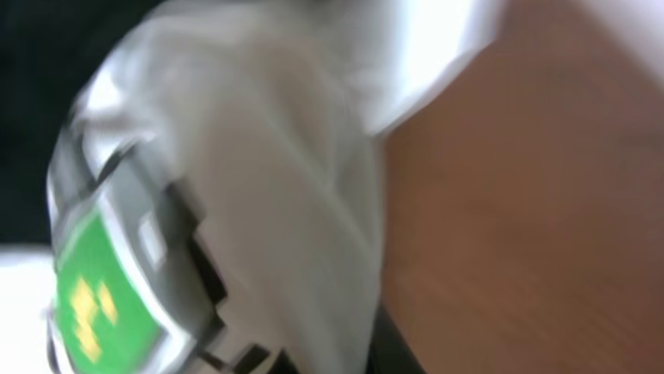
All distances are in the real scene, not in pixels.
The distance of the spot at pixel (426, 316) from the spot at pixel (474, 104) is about 190 millimeters.
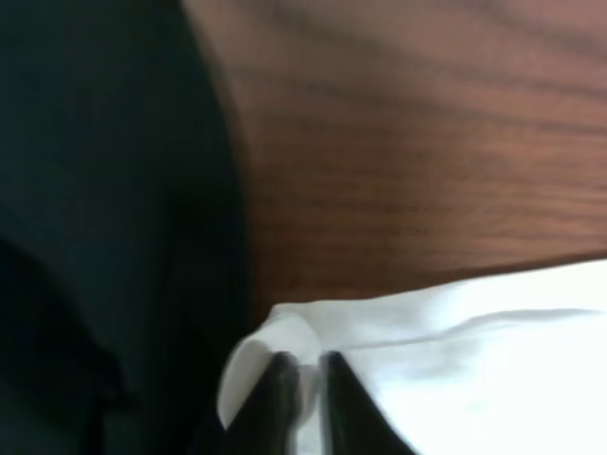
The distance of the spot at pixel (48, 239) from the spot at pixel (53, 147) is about 28 millimeters.
